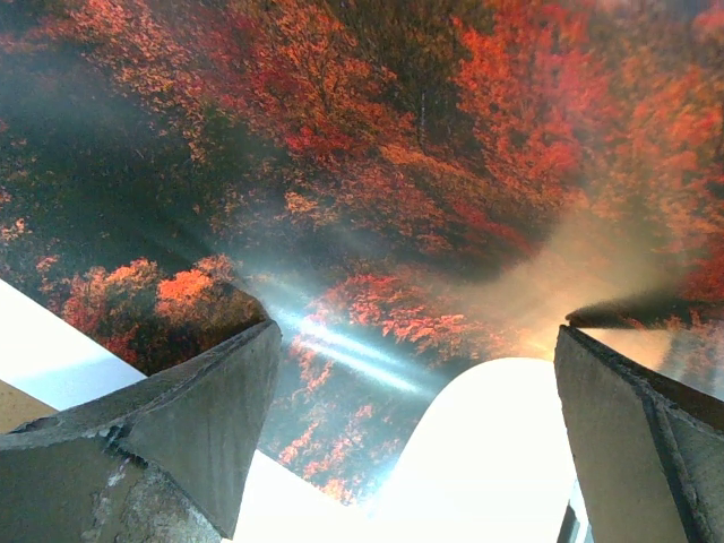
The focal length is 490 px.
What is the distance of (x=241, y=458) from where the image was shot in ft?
0.408

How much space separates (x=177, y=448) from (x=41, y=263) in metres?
0.058

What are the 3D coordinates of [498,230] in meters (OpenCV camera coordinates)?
(0.035, -0.011, 0.122)

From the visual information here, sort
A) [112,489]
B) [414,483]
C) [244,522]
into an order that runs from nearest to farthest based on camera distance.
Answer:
[112,489], [244,522], [414,483]

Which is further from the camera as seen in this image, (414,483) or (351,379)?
(414,483)

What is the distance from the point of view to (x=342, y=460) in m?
0.184

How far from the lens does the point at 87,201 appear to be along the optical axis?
121 millimetres

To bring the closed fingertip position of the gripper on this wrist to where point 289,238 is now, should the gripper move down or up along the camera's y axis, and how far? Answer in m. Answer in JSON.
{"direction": "up", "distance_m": 0.028}

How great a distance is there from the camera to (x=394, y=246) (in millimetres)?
138

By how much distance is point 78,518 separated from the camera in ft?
0.219

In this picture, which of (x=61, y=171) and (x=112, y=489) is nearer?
(x=112, y=489)

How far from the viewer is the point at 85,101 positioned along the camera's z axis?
0.113 metres

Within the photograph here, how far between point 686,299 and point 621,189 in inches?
1.49

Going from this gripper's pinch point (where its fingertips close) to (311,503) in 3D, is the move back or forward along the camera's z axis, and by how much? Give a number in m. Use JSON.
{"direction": "forward", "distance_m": 0.029}

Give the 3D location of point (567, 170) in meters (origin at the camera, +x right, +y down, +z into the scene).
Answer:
(0.043, -0.021, 0.099)

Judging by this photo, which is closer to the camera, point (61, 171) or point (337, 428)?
point (61, 171)

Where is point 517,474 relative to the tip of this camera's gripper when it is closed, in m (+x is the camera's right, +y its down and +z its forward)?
(0.071, 0.095, 0.115)

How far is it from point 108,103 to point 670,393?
0.132 meters

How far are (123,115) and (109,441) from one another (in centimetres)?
7.5

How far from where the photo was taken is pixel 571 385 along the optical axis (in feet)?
0.415

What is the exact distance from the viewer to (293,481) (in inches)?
6.76

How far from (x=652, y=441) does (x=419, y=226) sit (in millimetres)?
74

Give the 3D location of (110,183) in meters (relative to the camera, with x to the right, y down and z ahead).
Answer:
(-0.059, -0.021, 0.122)

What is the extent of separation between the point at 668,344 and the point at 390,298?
8.2cm

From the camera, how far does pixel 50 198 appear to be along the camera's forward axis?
0.383 feet

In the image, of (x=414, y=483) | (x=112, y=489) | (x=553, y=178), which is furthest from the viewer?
(x=414, y=483)

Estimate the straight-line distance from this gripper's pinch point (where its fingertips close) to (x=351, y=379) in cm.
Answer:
4.2
